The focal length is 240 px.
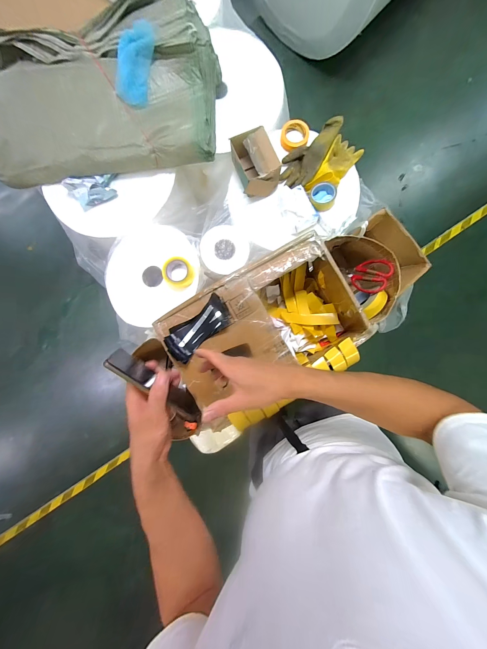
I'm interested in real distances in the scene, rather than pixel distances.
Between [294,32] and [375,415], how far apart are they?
219.7 cm

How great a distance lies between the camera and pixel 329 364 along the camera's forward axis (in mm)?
593

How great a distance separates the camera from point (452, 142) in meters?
1.42

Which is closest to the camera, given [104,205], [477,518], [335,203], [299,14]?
[477,518]

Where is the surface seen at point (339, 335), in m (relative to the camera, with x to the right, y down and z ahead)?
(0.281, 0.033, 0.708)

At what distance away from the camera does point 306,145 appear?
924 mm

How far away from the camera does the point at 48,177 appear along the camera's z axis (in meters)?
0.98

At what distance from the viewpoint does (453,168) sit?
1415 millimetres

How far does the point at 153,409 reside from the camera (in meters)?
0.35

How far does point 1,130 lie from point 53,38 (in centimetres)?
37.8

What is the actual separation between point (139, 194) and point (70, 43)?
523mm

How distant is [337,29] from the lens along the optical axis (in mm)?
1310

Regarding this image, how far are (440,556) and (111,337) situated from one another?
1.64m

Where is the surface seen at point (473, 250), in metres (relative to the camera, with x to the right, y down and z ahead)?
(1.268, -0.408, 1.332)

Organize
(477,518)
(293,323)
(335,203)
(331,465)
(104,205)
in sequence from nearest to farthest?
(477,518), (331,465), (293,323), (335,203), (104,205)

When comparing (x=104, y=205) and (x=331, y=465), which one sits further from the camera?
(x=104, y=205)

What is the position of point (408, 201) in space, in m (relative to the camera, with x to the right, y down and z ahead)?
(1.008, -0.754, 1.477)

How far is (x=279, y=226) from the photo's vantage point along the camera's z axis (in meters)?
0.93

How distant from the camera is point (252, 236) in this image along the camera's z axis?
959mm

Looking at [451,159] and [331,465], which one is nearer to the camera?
[331,465]

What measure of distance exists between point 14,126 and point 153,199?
0.58 m

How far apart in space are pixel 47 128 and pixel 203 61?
2.107 feet

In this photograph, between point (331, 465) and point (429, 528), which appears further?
point (331, 465)
